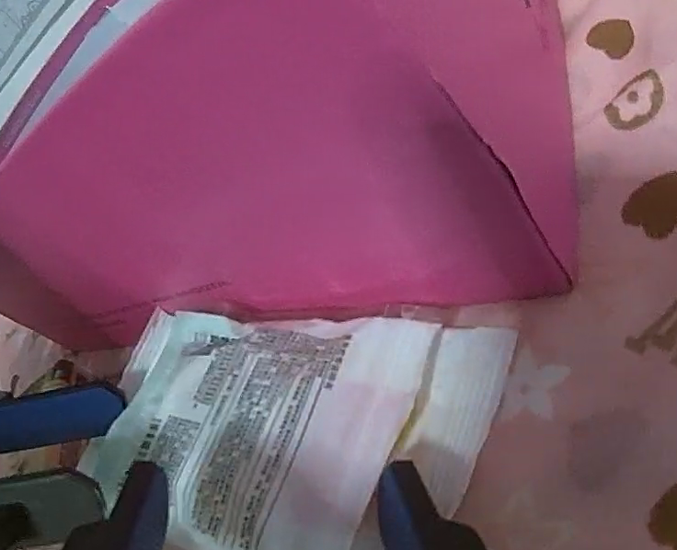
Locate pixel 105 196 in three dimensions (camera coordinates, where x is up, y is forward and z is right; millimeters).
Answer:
(22, 144, -62)

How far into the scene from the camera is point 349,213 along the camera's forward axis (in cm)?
12.7

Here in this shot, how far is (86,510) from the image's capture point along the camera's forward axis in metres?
0.127

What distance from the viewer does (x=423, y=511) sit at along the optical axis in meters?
0.093

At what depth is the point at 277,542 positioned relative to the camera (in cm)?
12.3

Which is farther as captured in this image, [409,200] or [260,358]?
[260,358]

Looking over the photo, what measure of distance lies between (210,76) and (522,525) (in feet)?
0.348

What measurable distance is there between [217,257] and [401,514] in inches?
3.61

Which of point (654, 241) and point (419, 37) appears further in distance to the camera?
point (654, 241)

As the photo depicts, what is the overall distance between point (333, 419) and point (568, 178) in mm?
87

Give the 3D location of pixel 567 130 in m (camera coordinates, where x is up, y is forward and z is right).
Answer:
(0.042, 0.149, 0.065)

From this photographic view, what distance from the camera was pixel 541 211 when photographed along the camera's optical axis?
0.119 meters

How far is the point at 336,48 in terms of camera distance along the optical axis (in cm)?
9.0

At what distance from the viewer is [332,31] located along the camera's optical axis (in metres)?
0.088

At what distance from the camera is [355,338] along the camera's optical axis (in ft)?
0.497

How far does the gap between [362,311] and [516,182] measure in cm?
6.7

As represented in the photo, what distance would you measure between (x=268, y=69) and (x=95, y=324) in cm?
18.3

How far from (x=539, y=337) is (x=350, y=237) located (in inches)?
2.01

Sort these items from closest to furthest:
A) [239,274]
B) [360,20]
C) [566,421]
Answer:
[360,20], [566,421], [239,274]

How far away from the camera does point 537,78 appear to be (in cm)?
13.7

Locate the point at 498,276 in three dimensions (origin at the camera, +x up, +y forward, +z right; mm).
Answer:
(0, 133, 38)

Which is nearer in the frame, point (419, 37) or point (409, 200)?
point (419, 37)

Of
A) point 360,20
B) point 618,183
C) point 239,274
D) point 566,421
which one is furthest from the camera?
point 239,274
